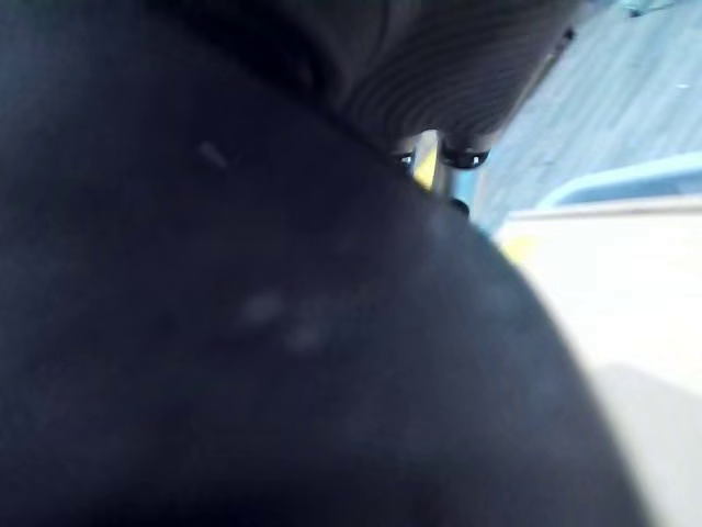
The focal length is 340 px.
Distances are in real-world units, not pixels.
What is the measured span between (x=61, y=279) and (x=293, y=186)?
0.126ft

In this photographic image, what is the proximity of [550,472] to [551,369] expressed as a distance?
34 mm

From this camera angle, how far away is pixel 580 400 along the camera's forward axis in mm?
125

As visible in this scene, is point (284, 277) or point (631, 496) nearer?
point (284, 277)

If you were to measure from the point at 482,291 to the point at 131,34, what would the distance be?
3.70 inches

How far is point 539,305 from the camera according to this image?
0.480ft

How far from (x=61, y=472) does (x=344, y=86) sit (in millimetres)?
75

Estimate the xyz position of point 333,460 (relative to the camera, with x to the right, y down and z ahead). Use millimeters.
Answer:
(0, 31, 61)

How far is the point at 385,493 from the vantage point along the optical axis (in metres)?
0.065

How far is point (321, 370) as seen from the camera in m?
0.065

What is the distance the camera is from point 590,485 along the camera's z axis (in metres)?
0.105

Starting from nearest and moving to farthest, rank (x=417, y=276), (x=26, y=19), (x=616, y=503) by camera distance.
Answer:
(x=26, y=19) < (x=417, y=276) < (x=616, y=503)

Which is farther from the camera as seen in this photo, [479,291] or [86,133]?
[479,291]

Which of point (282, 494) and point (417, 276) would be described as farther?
point (417, 276)

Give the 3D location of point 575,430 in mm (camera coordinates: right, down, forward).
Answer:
(78, 49, 112)

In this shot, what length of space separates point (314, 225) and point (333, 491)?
4.8 cm

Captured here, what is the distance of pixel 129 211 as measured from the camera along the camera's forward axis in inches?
1.99

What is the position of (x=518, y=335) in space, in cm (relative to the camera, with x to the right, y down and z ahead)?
(5.8, 1.8, 10.9)

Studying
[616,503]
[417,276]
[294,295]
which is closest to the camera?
[294,295]

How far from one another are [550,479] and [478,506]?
31mm

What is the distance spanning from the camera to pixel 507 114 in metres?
0.092

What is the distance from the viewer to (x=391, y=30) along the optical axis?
6.3cm

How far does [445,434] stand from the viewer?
0.077 metres
